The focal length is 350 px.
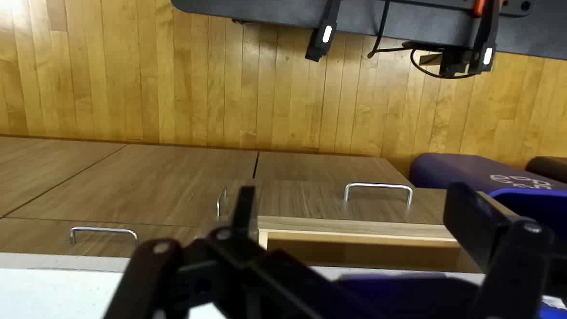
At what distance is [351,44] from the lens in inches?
46.99

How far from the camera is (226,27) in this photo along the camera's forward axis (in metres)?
1.17

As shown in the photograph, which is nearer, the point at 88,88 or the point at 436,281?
the point at 436,281

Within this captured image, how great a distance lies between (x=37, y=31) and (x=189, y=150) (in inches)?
25.18

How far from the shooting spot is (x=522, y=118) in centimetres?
127.2

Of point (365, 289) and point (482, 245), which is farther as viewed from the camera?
point (482, 245)

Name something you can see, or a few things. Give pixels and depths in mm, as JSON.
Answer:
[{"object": "pulled-out wooden drawer", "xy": [334, 203], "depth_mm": 539}]

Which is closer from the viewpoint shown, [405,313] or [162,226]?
[405,313]

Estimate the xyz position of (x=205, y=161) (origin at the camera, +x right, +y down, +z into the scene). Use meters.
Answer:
(-0.233, 0.006, 1.052)

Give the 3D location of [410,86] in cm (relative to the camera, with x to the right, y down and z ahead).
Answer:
(44.4, -25.7, 123.4)

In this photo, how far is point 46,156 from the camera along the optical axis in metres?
1.01

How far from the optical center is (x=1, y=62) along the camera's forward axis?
1196mm

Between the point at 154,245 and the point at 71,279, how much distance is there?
0.43m

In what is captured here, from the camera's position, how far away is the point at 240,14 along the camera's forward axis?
44.7 centimetres

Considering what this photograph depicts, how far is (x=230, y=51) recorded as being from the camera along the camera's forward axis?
119.1 centimetres

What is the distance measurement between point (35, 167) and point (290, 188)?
2.387 ft

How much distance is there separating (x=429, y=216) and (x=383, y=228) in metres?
0.08

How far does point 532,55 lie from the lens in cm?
46.6
